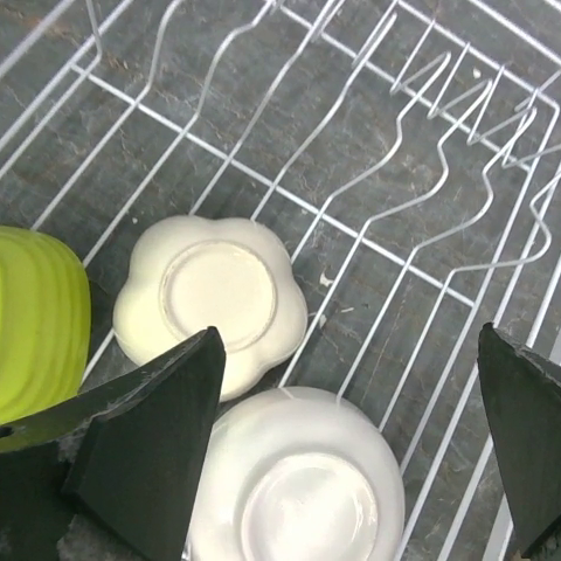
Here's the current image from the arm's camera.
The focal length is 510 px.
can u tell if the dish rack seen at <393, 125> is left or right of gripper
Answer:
Right
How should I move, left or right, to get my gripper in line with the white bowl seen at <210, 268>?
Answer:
Left
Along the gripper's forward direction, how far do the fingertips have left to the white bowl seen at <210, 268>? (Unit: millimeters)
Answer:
72 millimeters
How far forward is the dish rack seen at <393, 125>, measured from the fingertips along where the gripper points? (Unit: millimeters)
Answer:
226 millimeters
